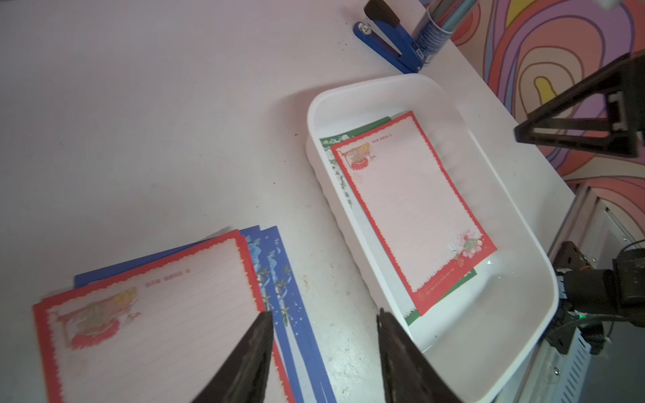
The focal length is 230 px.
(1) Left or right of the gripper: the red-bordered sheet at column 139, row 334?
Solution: left
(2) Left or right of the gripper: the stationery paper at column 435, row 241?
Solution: right
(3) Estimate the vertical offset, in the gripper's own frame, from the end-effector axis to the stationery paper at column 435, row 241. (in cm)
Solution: 11.8 cm down
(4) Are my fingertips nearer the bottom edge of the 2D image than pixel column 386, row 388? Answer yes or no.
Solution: no
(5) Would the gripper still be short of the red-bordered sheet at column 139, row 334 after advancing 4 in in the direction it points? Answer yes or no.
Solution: no
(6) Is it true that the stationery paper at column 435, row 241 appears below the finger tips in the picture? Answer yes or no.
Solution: no
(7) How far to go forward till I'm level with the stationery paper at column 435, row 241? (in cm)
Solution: 21.2 cm
